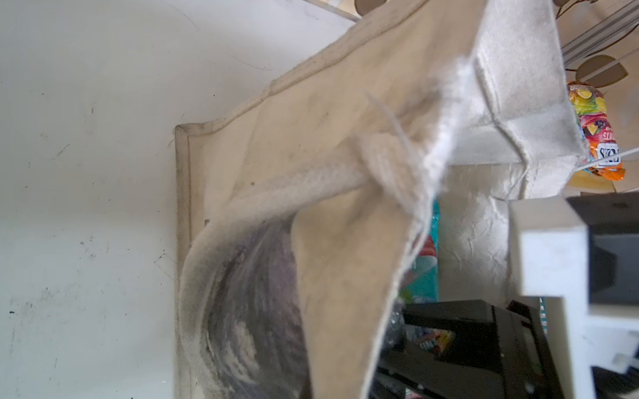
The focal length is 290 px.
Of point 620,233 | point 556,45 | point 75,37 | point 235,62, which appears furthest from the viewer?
point 235,62

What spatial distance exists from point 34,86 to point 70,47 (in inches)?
2.10

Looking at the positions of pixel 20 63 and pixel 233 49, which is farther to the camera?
pixel 233 49

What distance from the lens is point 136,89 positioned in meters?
0.325

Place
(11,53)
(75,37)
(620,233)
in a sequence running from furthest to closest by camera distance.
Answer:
(75,37), (11,53), (620,233)

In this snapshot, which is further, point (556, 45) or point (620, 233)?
point (556, 45)

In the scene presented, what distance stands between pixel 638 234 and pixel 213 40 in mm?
432

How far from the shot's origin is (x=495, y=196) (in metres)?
0.213

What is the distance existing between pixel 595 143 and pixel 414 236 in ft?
1.754

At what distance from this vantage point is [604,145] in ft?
1.395

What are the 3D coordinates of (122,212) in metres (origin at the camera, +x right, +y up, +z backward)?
(-0.186, -0.012, -0.284)

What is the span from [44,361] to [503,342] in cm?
32.4

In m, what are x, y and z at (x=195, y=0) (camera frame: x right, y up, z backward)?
(-0.160, 0.240, -0.392)

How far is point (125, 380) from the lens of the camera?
0.248 meters

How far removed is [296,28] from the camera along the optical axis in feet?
1.511

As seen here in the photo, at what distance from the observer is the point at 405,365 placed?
139 millimetres

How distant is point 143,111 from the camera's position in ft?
1.053

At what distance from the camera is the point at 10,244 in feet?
0.799

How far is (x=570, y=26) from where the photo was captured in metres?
0.637

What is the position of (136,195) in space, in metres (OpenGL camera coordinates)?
(-0.179, 0.003, -0.294)

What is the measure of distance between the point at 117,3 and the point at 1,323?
315 millimetres

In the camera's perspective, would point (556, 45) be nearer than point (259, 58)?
Yes

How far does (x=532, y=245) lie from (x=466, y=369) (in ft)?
0.222
